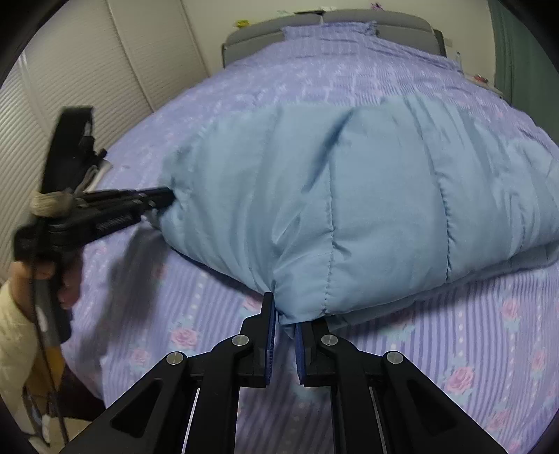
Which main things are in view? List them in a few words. Bed, patterned cover, garment, black grippers, person's arm, curtain
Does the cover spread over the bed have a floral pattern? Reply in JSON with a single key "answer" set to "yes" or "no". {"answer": "yes"}
Of the spot at pixel (196, 344) and the pants at (349, 195), which is a longer way from the camera? spot at pixel (196, 344)
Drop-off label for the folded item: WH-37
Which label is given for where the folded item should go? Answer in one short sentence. The folded item should go to WH-37.
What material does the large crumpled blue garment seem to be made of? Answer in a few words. Denim-like fabric
